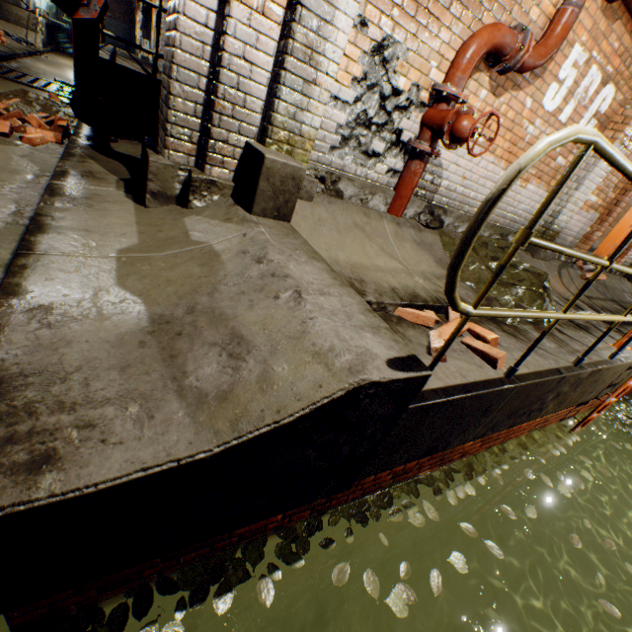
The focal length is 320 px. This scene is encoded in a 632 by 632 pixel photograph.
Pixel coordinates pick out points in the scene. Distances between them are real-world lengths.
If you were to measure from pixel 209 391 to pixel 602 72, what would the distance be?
230 inches

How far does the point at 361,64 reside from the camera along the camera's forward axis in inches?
106

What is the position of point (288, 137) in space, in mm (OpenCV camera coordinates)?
(-225, -1477, 2619)

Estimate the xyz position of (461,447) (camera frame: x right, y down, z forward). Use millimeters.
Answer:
(1347, 1219, 2922)

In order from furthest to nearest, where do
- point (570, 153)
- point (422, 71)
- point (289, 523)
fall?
point (570, 153)
point (422, 71)
point (289, 523)

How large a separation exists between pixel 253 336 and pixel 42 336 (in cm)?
85

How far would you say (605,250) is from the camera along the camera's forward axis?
6996 mm

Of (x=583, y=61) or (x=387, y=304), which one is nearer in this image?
(x=387, y=304)

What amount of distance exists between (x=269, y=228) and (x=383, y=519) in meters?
3.15

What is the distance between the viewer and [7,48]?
26.2 ft

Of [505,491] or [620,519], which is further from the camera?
[620,519]

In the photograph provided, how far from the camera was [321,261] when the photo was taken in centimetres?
215

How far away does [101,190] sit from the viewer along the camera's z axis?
271 cm

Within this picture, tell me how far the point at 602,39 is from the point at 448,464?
5.07 m

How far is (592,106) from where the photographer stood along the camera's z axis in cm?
421

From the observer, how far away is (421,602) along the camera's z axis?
203 inches

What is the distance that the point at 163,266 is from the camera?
6.37ft

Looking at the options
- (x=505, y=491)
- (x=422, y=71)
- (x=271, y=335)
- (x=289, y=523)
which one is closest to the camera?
(x=271, y=335)

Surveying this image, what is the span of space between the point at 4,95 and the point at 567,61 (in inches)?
285

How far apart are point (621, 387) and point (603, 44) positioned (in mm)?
4072

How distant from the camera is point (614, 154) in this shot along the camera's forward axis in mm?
1189

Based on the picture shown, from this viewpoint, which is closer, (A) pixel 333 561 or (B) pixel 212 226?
(B) pixel 212 226

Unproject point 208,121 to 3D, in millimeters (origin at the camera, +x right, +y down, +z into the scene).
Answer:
(-845, -1530, 2492)
